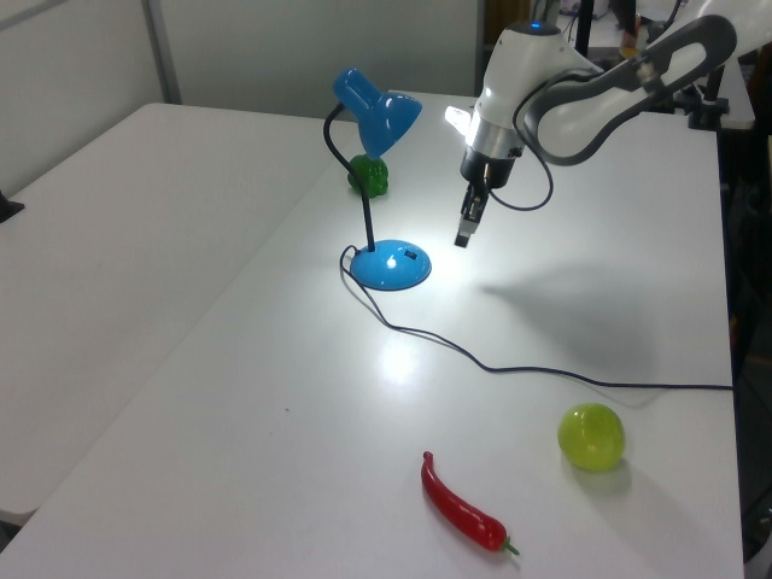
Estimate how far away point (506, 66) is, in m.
0.974
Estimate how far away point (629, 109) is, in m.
0.882
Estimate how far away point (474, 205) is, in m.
1.098
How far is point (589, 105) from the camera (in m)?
0.888
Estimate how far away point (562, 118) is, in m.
0.898
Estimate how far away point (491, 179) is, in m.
1.076
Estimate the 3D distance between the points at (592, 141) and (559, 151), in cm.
4.2
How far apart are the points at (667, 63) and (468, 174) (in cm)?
32.5
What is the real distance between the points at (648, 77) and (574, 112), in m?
0.091
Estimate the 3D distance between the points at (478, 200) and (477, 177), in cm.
3.7
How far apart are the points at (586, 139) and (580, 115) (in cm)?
3.1
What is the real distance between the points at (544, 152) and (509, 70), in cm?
12.8
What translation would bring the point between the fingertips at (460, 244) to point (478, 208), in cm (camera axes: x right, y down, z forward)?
1.8, -4.9, -8.7
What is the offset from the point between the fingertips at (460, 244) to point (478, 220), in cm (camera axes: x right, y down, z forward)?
1.7, -3.0, -10.3
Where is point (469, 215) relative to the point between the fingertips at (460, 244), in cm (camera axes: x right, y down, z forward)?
0.4, -3.7, -10.2
